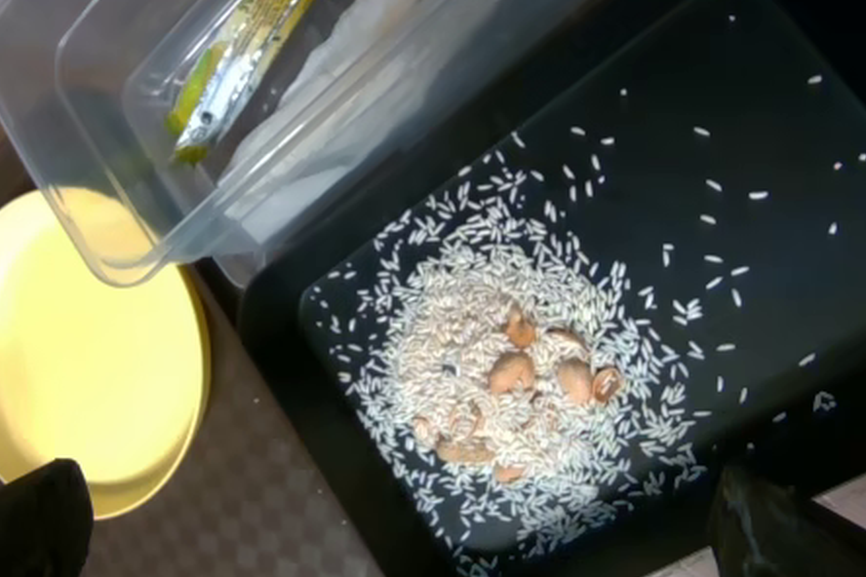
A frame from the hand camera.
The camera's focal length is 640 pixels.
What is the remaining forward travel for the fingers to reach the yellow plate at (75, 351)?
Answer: About 10 inches.
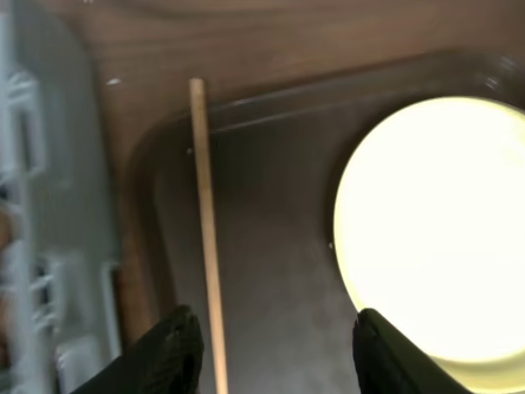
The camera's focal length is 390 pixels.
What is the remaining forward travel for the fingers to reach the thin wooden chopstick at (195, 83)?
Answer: About 8 inches.
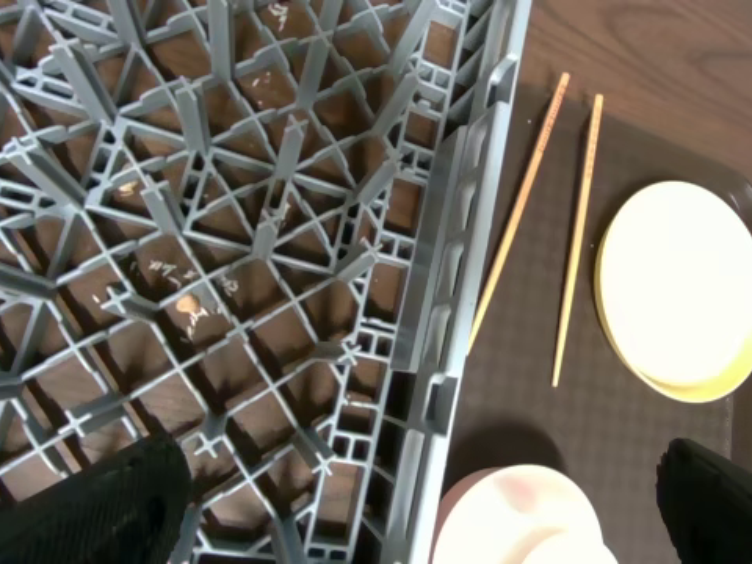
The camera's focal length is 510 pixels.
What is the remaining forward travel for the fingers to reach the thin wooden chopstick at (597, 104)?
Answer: About 15 inches.
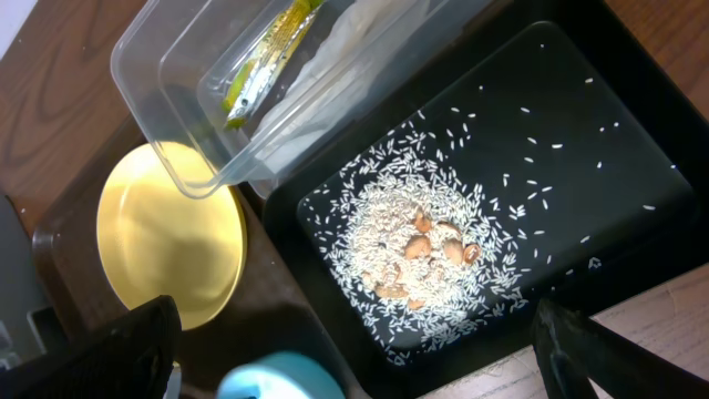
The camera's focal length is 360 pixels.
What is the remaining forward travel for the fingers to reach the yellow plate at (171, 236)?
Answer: About 10 inches.
